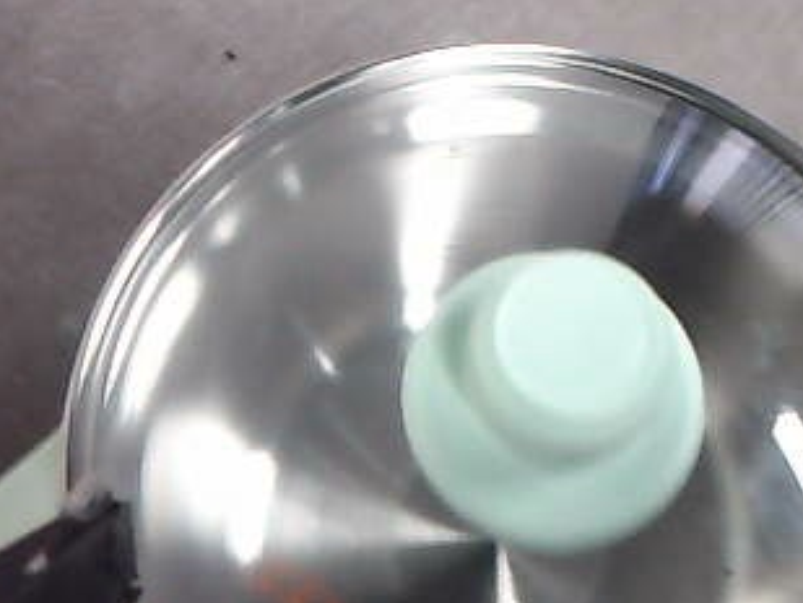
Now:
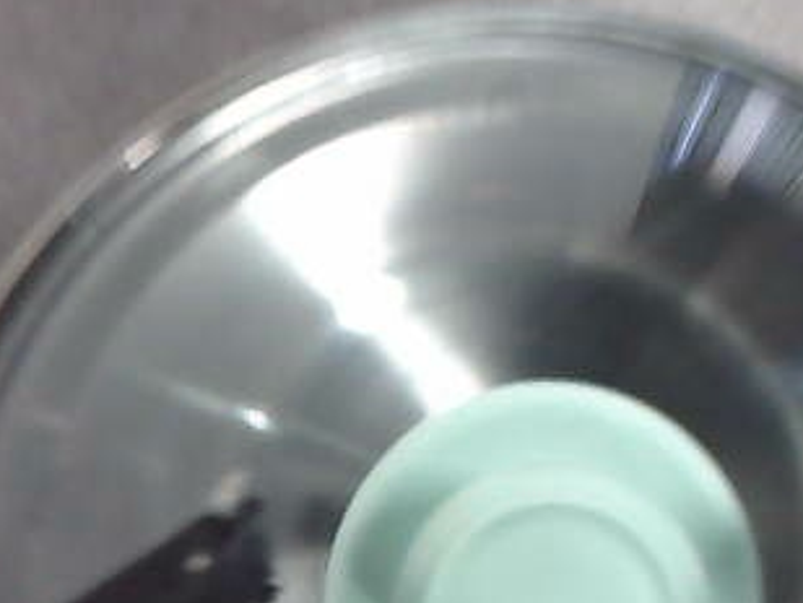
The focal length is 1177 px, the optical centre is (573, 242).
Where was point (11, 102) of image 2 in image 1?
[70, 200]
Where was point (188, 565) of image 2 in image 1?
on the gripper
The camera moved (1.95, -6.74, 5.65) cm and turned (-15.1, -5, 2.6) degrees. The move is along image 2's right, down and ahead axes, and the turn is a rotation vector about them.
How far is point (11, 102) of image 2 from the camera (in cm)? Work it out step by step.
In image 1: (70, 200)
Lens distortion: small
Without the rotation = (70, 200) rotated by (15.1, 5, -2.6) degrees = (161, -93)
Disparity in y = -93 - 102 = -195 px
Pixels from centre = -93 - 242 = -335 px
Depth = (focal length × move down - pixels from centre × move ahead) / disparity = (1177 × (-6.74) - (-335) × 5.65) / (-195) = (-7932.98 - (-1892.75)) / (-195) = -6040.23 / (-195) = 31.0 cm
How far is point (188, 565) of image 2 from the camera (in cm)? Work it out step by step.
In image 1: it moves with the camera, so can't triangulate
Estimated depth ≈ 10.4 cm
